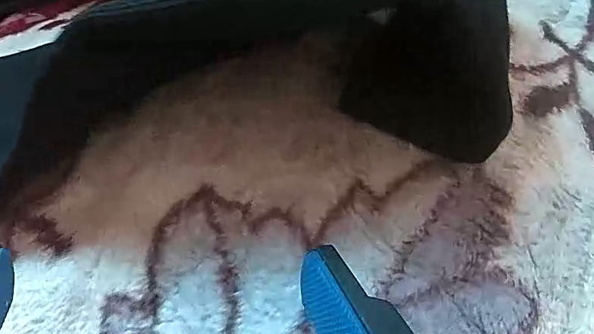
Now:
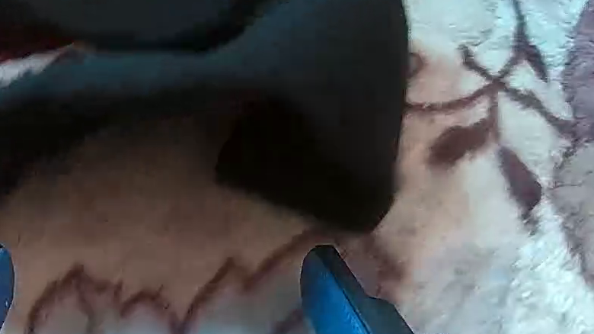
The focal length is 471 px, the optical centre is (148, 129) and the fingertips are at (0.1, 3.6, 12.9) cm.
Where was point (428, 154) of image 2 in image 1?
[521, 105]
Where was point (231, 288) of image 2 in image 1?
[360, 208]
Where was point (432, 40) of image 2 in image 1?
[517, 13]
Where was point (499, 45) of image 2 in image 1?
[574, 24]
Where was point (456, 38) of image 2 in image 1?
[537, 14]
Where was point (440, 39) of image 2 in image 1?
[524, 13]
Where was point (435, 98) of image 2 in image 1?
[524, 61]
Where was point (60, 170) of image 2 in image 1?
[181, 96]
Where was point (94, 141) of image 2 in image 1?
[215, 71]
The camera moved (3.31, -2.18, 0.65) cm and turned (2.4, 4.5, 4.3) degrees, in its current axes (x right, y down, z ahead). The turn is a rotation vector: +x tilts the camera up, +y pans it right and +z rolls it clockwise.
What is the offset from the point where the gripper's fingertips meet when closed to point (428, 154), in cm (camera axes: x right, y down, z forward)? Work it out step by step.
Same point in image 1: (521, 105)
Lens distortion: too large to triangulate
Depth ≈ 14.2 cm
Right of the camera ≈ 9.7 cm
Down from the camera ≈ 0.9 cm
From the fingertips = (right, down, depth) - fingertips = (9.7, 0.9, 14.2) - (0.1, 3.6, 12.9) = (9.6, -2.7, 1.3) cm
Would the fingertips close on that exact spot? no
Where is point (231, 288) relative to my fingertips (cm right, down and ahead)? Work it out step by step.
Same point in image 1: (360, 208)
Lens distortion: too large to triangulate
Depth ≈ 13.4 cm
Right of the camera ≈ 2.5 cm
Down from the camera ≈ 4.8 cm
From the fingertips = (right, down, depth) - fingertips = (2.5, 4.8, 13.4) - (0.1, 3.6, 12.9) = (2.4, 1.2, 0.5) cm
Would the fingertips close on that exact spot? maybe
